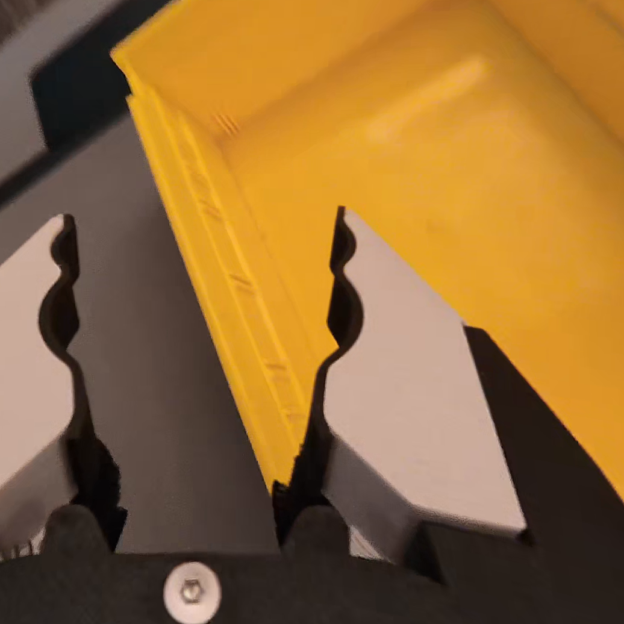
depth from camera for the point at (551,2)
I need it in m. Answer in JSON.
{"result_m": 0.25}
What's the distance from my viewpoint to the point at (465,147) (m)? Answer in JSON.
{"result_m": 0.29}
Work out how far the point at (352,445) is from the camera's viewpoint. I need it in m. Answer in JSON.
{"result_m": 0.07}
